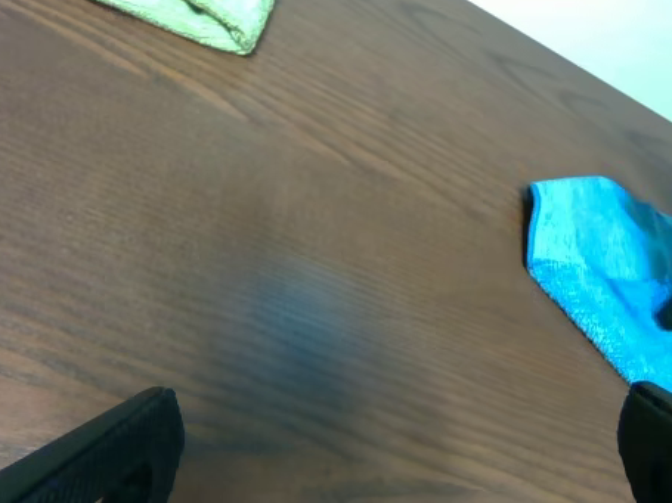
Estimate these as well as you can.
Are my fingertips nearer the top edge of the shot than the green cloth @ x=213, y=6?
No.
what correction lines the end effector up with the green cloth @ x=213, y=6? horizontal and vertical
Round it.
Shift it 0.11 m left and 0.07 m up.
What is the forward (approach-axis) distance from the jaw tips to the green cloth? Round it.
0.26 m more.
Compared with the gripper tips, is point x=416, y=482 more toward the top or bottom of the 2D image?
Point x=416, y=482 is nearer the bottom of the 2D image than the gripper tips.
